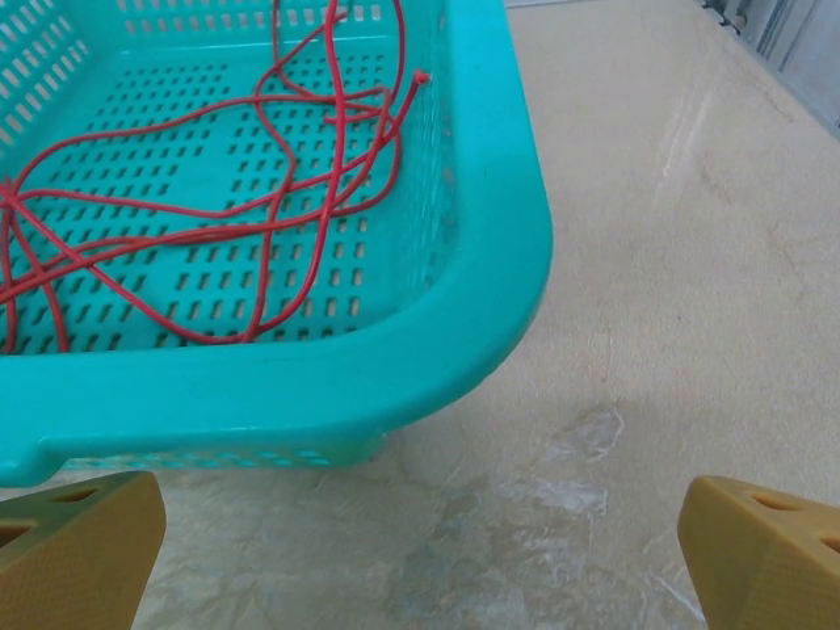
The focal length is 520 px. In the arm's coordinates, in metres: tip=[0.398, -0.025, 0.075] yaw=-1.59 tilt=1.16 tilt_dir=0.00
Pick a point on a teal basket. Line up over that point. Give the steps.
Teal basket: at (427, 292)
Spot straight below the gripper: (420, 498)
Offset right in the picture ≈ 0.003 m
Offset up in the picture ≈ 0.011 m
Picture right, in the arm's axes = (cos(yaw), sin(yaw)) = (cos(-1.59), sin(-1.59)) = (-0.019, -1.000)
Picture up, in the arm's axes = (-sin(yaw), cos(yaw)) = (1.000, -0.019)
Move = offset right × picture right + offset up × picture up = 0.003 × (-0.019, -1.000) + 0.011 × (1.000, -0.019) = (0.011, -0.003) m
Target = tip + move = (0.398, -0.025) + (0.011, -0.003) = (0.409, -0.028) m
Length of the move = √(0.011² + (-0.003)²) = 0.011 m
Lined up to begin with (within 0.02 m)? 0.011 < 0.02, so yes
